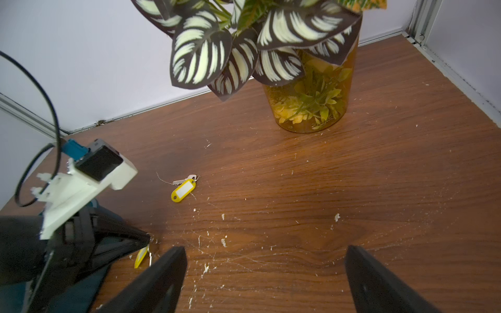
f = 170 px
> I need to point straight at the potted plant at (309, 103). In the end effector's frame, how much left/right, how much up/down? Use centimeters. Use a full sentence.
The in-plane displacement from the gripper axis to the potted plant at (309, 103) amounts to 7.1 centimeters right and 3.7 centimeters up.
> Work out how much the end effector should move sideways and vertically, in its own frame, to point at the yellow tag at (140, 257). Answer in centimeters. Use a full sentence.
The in-plane displacement from the gripper axis to the yellow tag at (140, 257) amounts to 19.1 centimeters left and 16.3 centimeters down.
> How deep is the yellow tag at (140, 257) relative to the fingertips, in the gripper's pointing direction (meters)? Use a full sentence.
The axial distance from the jaws to the yellow tag at (140, 257) is 0.115 meters.
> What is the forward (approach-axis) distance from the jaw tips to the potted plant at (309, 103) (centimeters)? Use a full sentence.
Moving straight along its axis, the tool tip reaches the level of the potted plant at (309, 103) after 21.6 centimeters.
